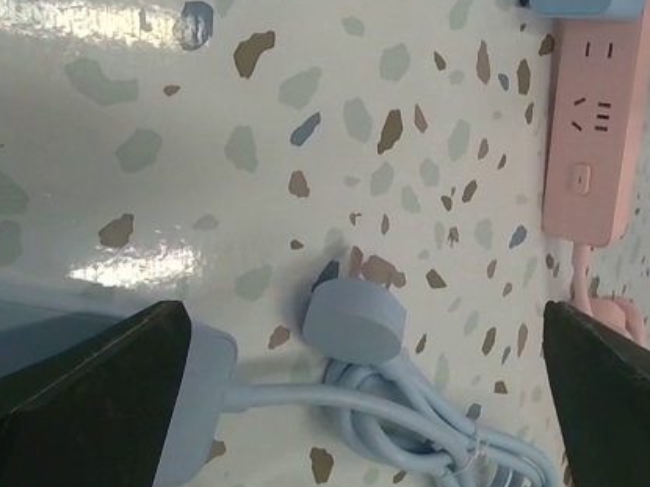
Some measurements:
What's the camera's distance to point (x=346, y=483) in mm? -> 268 mm
Point (x=467, y=328) or point (x=79, y=282), which one's closer? -> point (x=79, y=282)
What's the camera's distance to point (x=320, y=224) in mm? -> 231 mm
